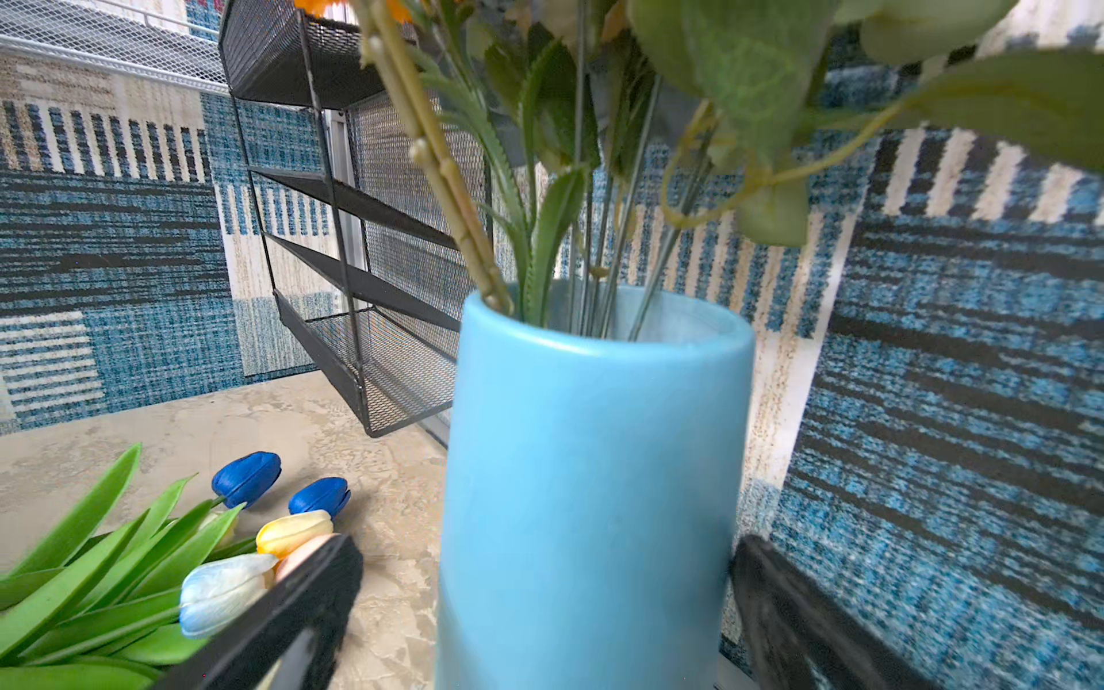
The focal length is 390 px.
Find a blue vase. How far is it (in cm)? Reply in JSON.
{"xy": [595, 444], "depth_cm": 7.4}
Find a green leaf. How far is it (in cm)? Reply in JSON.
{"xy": [86, 516], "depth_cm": 25.8}
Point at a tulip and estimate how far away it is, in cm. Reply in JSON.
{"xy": [224, 585], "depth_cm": 21.2}
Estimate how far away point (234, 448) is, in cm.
39.8
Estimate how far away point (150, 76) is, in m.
0.425
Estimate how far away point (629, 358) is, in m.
0.071
